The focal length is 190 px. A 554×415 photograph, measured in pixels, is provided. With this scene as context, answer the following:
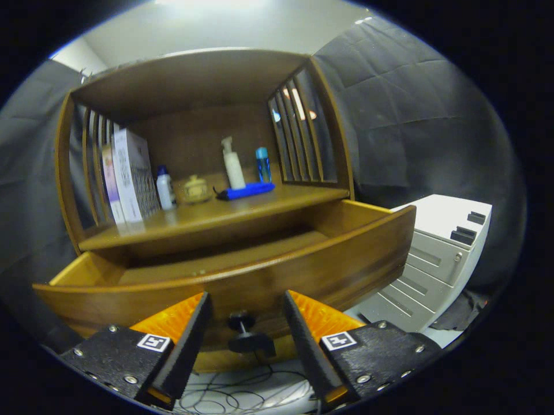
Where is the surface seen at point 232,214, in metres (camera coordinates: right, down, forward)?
(-0.074, 0.012, 0.306)

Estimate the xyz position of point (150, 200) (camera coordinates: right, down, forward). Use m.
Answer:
(-0.332, -0.024, 0.420)

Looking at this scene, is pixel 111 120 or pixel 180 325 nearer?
pixel 180 325

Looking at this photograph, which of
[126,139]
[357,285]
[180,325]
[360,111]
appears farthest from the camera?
[360,111]

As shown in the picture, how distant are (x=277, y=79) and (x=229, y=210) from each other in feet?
1.507

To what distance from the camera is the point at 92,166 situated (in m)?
0.277

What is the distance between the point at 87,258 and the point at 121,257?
0.139 meters

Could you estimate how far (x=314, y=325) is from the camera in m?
0.085

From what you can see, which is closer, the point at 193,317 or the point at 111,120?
the point at 193,317

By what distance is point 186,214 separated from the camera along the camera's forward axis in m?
0.355

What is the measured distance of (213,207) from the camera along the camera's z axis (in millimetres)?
381

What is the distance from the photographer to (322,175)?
1.490ft

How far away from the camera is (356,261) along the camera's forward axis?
0.172 m

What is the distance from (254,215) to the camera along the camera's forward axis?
30.6 cm

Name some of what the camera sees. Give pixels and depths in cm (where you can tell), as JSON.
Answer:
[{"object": "tabletop", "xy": [228, 210]}, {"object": "wooden drawer", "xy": [240, 270], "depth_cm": 12.6}, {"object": "pulled-out drawer", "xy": [274, 276], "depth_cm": 13.6}]

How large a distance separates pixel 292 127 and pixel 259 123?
0.174 m

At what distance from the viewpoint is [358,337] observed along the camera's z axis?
6.0 cm

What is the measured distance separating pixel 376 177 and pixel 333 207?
751 mm
